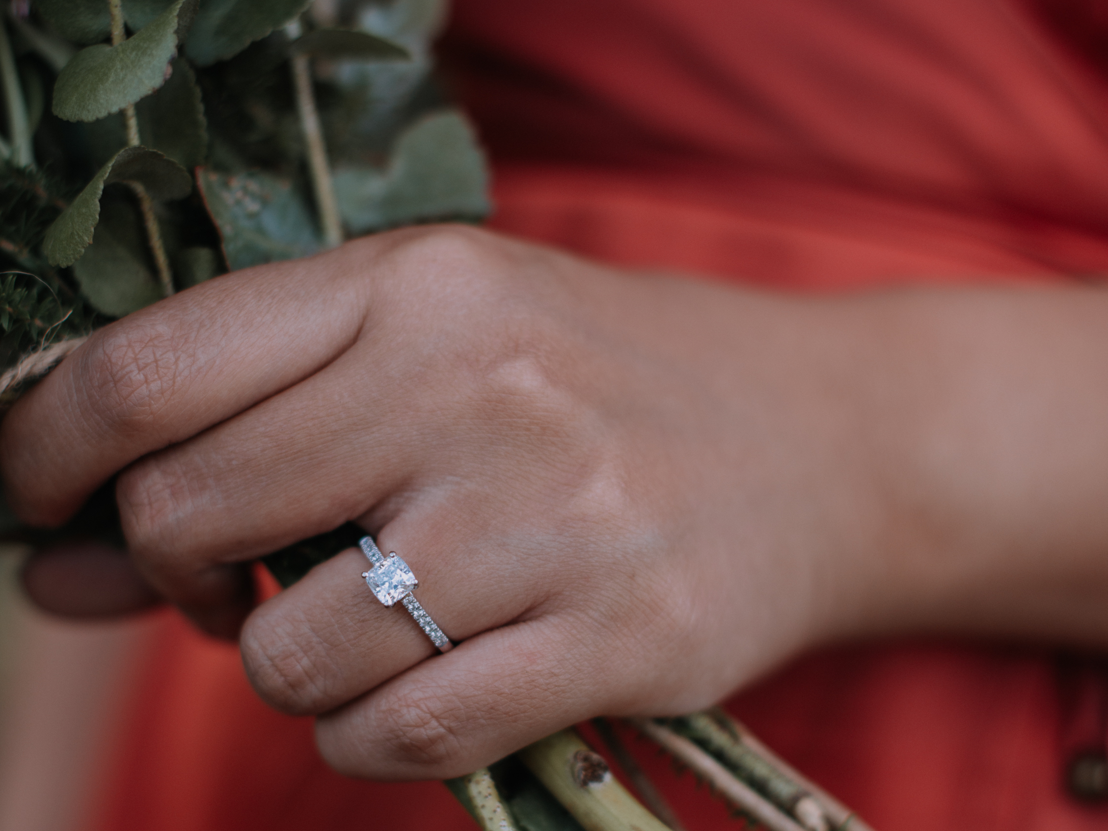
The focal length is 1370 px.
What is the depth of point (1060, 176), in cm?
25.7
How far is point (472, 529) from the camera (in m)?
0.172
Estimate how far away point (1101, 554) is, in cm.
22.1
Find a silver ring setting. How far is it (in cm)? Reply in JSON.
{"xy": [398, 588], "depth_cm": 17.2}
